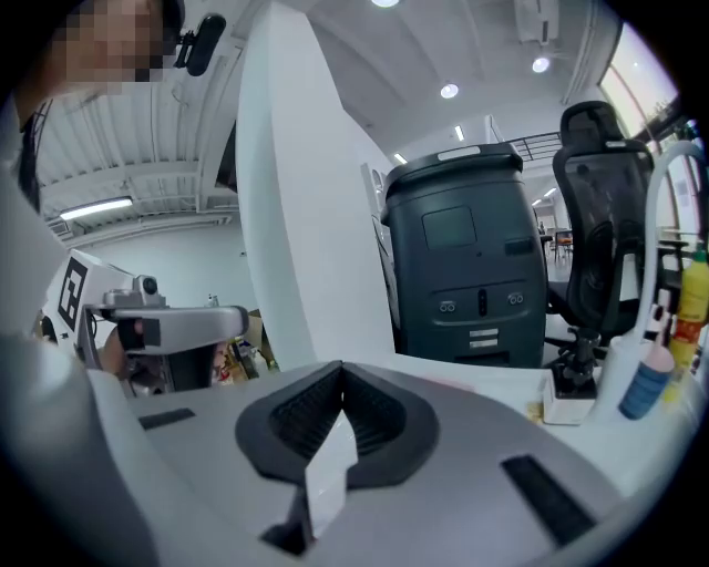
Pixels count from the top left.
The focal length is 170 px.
What distance separates pixel (315, 279) from the camera?
25.8 cm.
What distance separates pixel (317, 208) from the camera?
26.9 cm.
What distance separates pixel (382, 289) from the camera?
39.9 cm.
What distance separates pixel (427, 204) from the camera?
47.0 cm.
What distance separates pixel (306, 160) from the camera?
25.5 cm.
What distance separates pixel (368, 169) from the camera?
171.2 cm.
Now find how far pixel (443, 307) is from pixel (306, 160).
54.7 cm.
Tell me the distance between pixel (368, 169) and pixel (315, 279).
197.2 cm.
